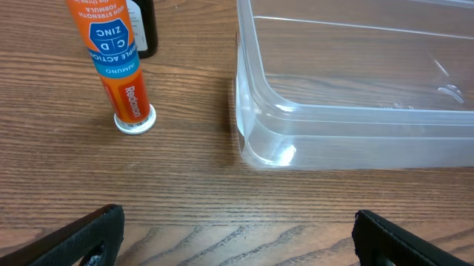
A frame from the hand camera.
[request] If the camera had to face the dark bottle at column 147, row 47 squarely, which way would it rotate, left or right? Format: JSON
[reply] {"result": "left"}
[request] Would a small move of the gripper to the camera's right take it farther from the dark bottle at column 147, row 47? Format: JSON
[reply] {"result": "yes"}
